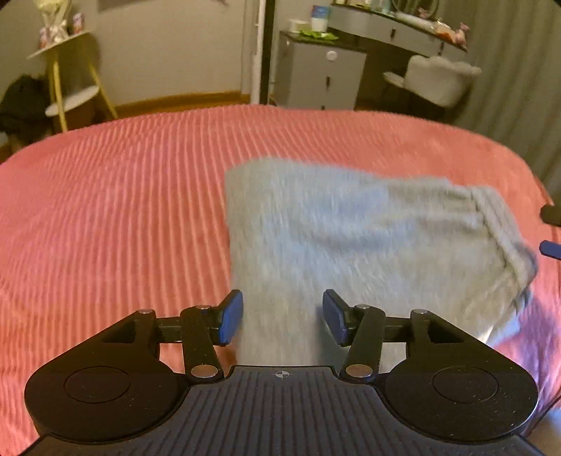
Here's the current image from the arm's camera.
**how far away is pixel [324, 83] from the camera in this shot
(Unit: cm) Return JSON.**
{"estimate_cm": 124}

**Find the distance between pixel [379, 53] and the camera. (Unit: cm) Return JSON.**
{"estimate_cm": 116}

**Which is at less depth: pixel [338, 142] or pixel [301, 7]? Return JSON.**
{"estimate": "pixel [338, 142]"}

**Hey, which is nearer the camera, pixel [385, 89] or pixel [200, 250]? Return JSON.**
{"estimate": "pixel [200, 250]"}

